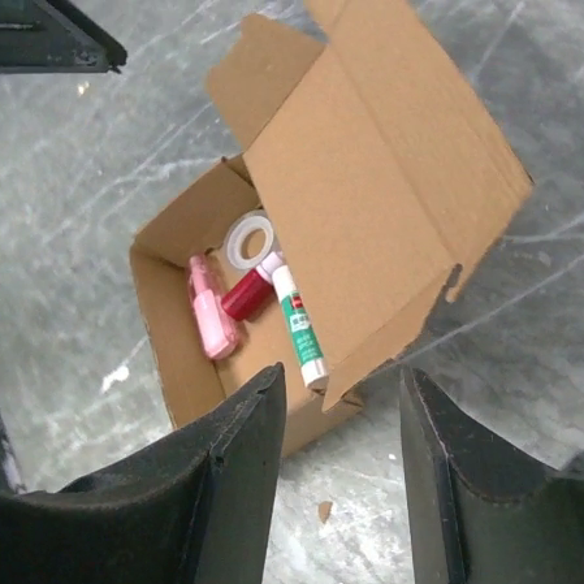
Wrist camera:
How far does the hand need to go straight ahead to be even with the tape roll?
21.1 centimeters
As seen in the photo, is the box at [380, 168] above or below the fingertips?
above
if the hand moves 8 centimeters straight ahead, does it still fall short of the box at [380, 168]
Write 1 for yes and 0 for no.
1
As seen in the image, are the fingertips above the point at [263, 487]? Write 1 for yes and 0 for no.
1
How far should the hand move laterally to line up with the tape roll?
8.9 centimeters left
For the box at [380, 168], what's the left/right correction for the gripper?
1.3 centimeters right
